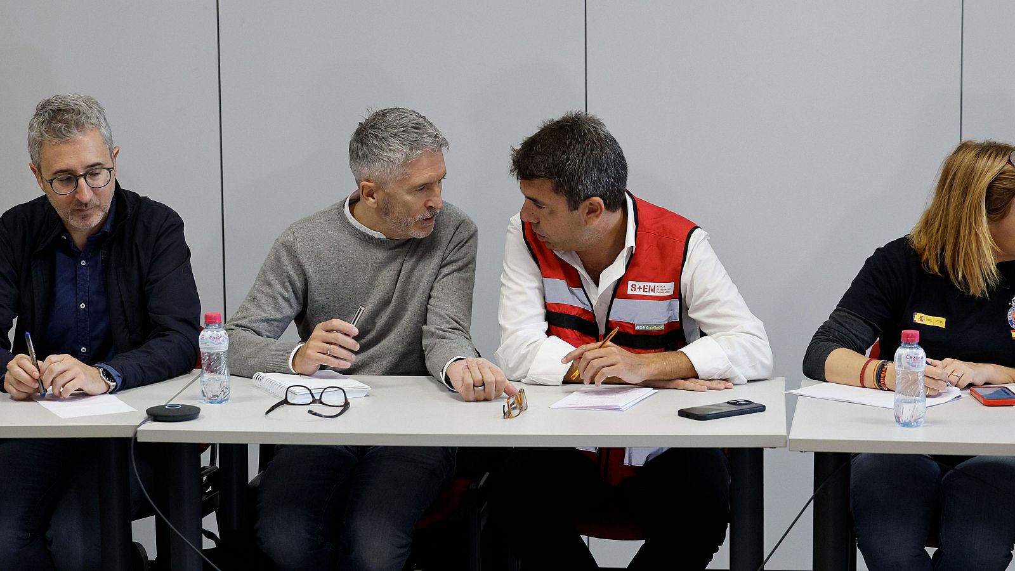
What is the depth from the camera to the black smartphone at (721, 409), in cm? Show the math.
Opposite edges: (680, 416), (762, 404)
Actual size across the view ≈ 16.5 cm
Size in the image = √((762 - 680)² + (416 - 404)²) = 83 px
Focal length ≈ 2510 px
Depth = focal length × actual size / size in the image = 2510 × 16.5 / 83 = 499.0 cm
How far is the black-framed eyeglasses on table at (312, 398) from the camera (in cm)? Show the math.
Opposite edges: (270, 406), (348, 409)
Actual size across the view ≈ 15.9 cm
Size in the image = √((348 - 270)² + (409 - 406)²) = 78 px
Depth = focal length × actual size / size in the image = 2510 × 15.9 / 78 = 511.7 cm
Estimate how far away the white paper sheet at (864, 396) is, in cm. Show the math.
Opposite edges: (787, 392), (959, 397)
Actual size across the view ≈ 35.3 cm
Size in the image = √((959 - 787)² + (397 - 392)²) = 172 px
Depth = focal length × actual size / size in the image = 2510 × 35.3 / 172 = 515.1 cm
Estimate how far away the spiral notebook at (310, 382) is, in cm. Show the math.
Opposite edges: (255, 384), (365, 384)
Actual size across the view ≈ 23.2 cm
Size in the image = 365 - 255 = 110 px
Depth = focal length × actual size / size in the image = 2510 × 23.2 / 110 = 529.4 cm
